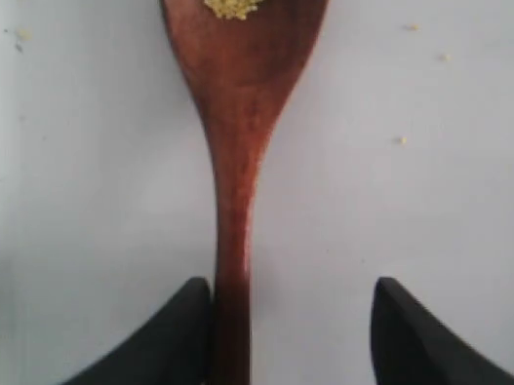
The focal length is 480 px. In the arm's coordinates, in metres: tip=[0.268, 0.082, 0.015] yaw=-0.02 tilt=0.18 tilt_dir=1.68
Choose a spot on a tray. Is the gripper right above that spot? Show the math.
Tray: at (454, 172)
Where the gripper would land: (294, 278)
Gap right in the image ≈ 0.046 m
Gap up in the image ≈ 0.033 m
Image right, in the arm's axes = (cos(yaw), sin(yaw)) = (cos(-0.02), sin(-0.02)) = (1.000, -0.020)
Image up, in the arm's axes = (-sin(yaw), cos(yaw)) = (0.020, 1.000)
Move = gap right * image right + gap up * image up = 0.046 * (1.000, -0.020) + 0.033 * (0.020, 1.000) = (0.047, 0.032) m
New position = tip + move = (0.268, 0.082) + (0.047, 0.032) = (0.315, 0.114) m
Length of the move = sqrt(0.047^2 + 0.032^2) = 0.057 m
Lined up (within 0.02 m)? 0.057 >= 0.02, so no
